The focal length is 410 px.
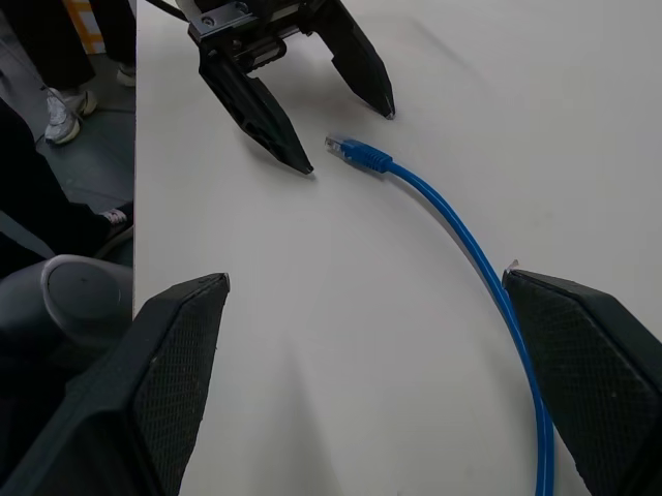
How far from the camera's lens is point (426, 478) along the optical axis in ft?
0.443

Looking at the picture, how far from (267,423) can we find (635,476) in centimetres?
11.3

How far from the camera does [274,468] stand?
0.139 metres

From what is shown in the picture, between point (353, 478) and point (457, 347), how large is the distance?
2.42 inches

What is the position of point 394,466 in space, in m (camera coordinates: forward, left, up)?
(0.138, -0.023, -0.074)

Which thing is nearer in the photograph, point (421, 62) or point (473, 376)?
point (473, 376)

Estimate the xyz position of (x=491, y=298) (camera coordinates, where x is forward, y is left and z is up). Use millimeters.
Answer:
(169, -69, -20)

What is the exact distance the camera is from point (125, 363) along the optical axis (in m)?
0.061

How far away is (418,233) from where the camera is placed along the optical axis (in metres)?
0.189

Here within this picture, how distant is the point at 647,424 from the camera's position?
6.0 centimetres

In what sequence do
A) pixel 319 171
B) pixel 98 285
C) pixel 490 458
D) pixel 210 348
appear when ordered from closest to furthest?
pixel 210 348 → pixel 490 458 → pixel 319 171 → pixel 98 285

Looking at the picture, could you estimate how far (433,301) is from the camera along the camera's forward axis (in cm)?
17.0

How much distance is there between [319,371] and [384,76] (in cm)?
16.5

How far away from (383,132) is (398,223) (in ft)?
0.212

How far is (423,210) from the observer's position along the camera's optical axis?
0.646ft

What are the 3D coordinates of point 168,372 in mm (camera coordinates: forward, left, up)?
(66, 25, -20)

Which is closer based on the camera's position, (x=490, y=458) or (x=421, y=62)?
(x=490, y=458)

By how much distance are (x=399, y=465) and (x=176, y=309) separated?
0.341ft

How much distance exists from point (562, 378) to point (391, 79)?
0.729 feet

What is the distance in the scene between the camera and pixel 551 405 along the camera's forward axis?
8.2 centimetres

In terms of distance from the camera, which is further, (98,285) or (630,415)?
(98,285)

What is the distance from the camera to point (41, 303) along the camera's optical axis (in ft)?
1.067

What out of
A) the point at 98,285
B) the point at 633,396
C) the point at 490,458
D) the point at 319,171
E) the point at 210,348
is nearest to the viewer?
the point at 633,396
